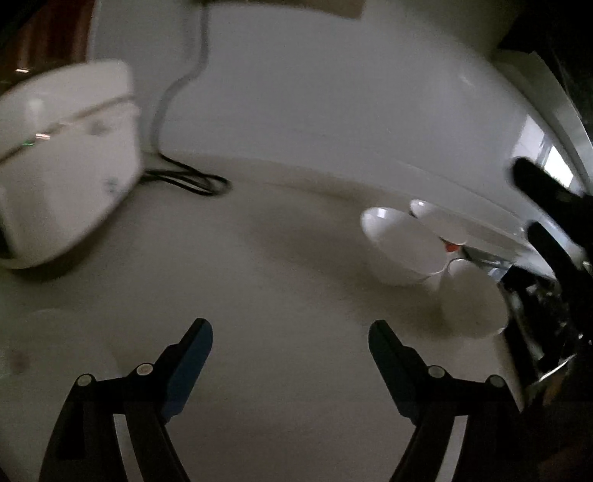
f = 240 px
Query: Point to a desk. Format: JSON
Result: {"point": [286, 262]}
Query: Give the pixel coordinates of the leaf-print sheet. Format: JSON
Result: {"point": null}
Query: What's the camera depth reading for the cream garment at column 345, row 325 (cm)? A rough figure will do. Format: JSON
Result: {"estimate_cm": null}
